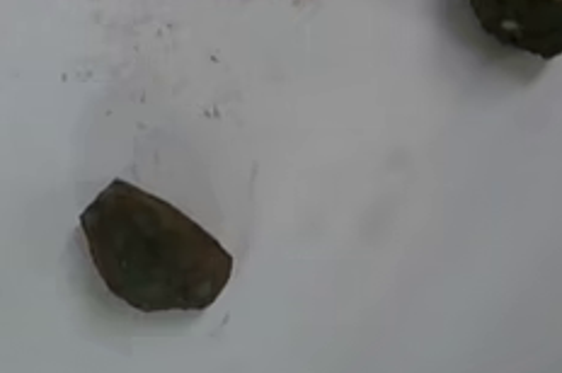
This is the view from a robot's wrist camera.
<question>Would you need to add to the dark stone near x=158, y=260's x-coordinate to reach the centre's x?</question>
<answer>Yes.</answer>
<question>To group a napkin with the dark stone, which side of the photo, left or right, should it be placed on?</question>
<answer>Left.</answer>
